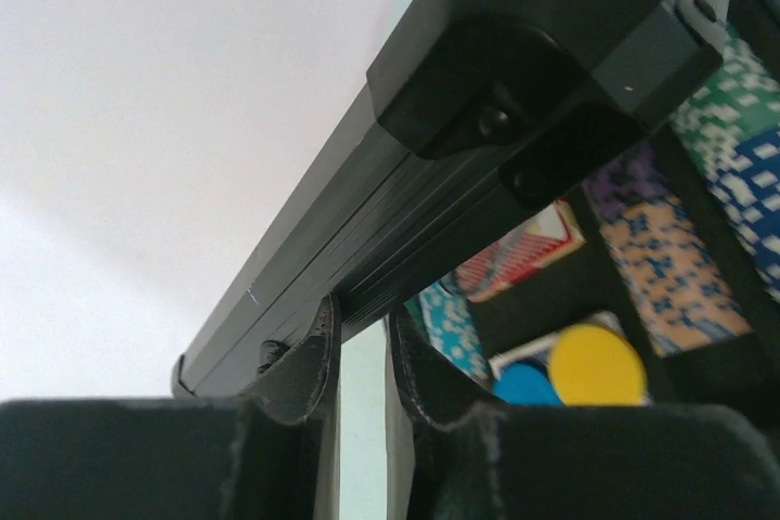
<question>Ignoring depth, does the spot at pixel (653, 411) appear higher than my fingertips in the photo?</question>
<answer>no</answer>
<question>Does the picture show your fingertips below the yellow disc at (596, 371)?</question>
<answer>no</answer>
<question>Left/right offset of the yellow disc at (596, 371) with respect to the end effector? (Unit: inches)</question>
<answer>right 4.6 inches</answer>
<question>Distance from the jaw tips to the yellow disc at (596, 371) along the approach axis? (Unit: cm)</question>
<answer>2.5 centimeters</answer>
